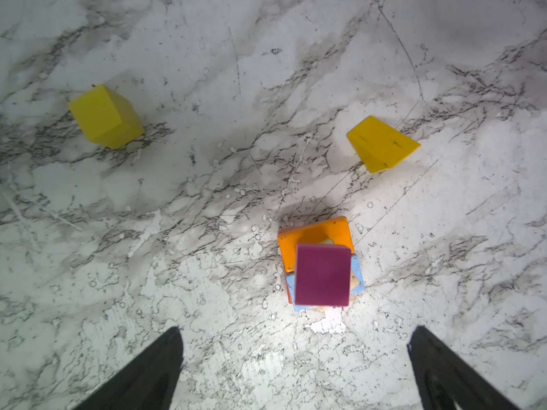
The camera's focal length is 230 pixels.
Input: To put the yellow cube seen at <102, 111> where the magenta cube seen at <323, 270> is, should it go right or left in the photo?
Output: right
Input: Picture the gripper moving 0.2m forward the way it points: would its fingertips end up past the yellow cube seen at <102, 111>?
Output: yes
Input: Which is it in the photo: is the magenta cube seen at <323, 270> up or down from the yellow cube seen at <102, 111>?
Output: down
